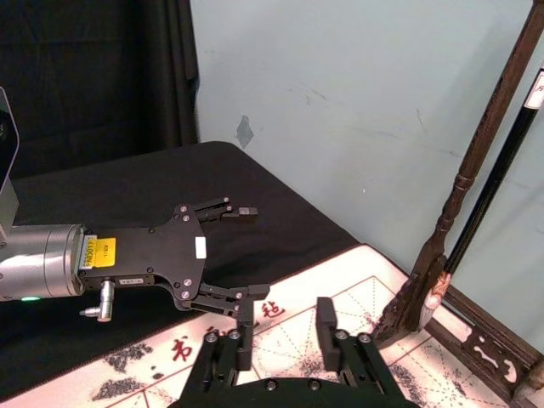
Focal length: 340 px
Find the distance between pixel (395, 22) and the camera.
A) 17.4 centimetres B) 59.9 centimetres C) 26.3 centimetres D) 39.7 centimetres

D

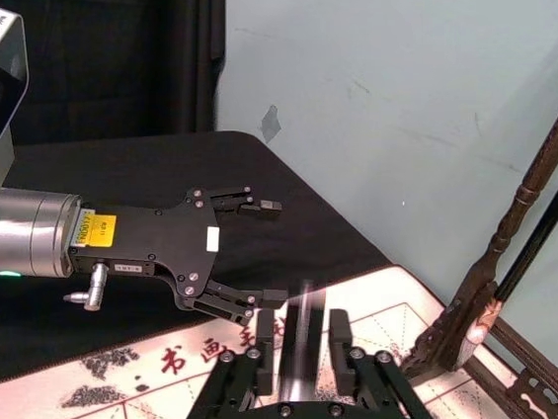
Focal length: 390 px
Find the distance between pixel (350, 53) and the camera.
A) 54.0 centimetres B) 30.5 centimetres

A

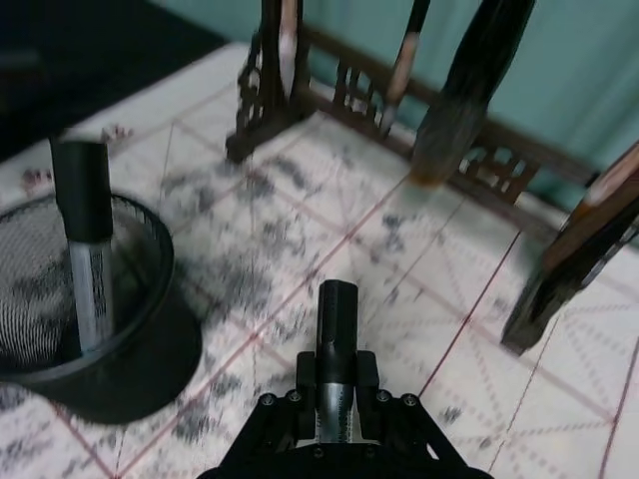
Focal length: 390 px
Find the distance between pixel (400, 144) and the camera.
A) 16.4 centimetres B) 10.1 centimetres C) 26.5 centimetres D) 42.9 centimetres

C

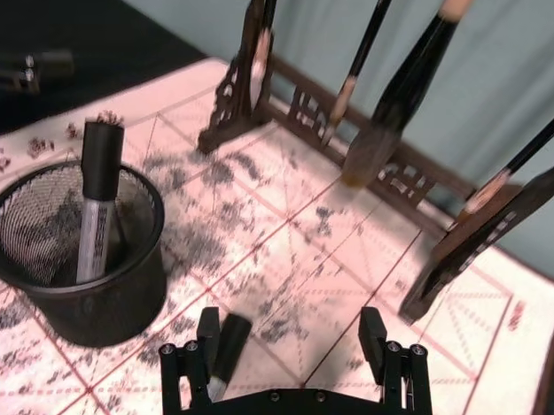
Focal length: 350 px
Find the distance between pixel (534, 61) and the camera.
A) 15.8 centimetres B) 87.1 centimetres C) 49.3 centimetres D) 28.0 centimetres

D

